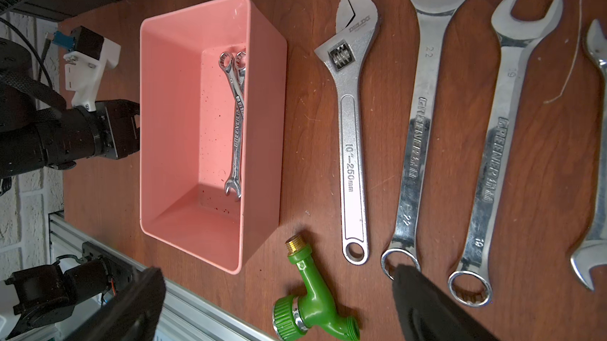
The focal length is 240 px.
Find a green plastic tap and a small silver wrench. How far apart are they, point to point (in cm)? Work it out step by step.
Green plastic tap: at (300, 313), depth ≈ 25.0 cm
Small silver wrench: at (233, 183), depth ≈ 31.7 cm
Difference in the image plane ≈ 14.3 cm
Depth difference = 31.7 - 25.0 = 6.7 cm
Distance = √(difference in the image plane² + depth difference²) = √(14.3² + 6.7²) = 15.8 cm
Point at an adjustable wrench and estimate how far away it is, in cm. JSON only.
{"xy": [343, 52], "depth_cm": 22.9}
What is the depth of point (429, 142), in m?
0.207
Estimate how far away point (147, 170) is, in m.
0.286
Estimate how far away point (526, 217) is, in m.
0.180
